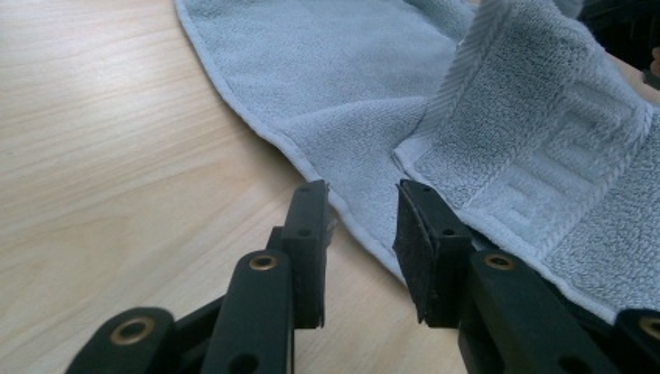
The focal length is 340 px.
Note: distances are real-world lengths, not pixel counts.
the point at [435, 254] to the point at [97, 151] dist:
155 mm.
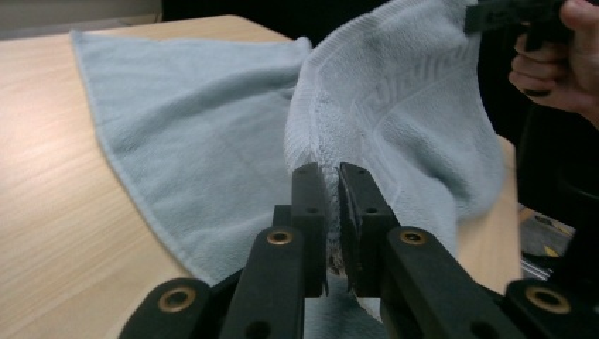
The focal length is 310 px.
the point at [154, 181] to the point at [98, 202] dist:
43 mm.
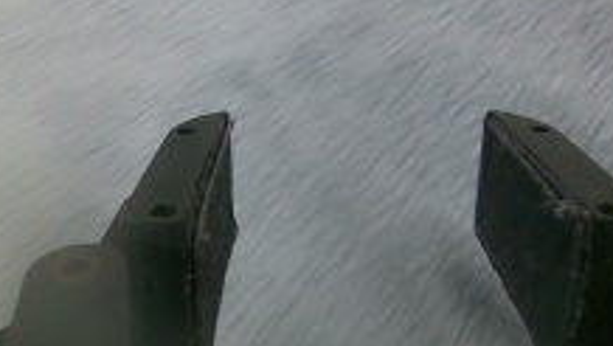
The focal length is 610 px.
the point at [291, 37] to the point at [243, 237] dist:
68 mm.
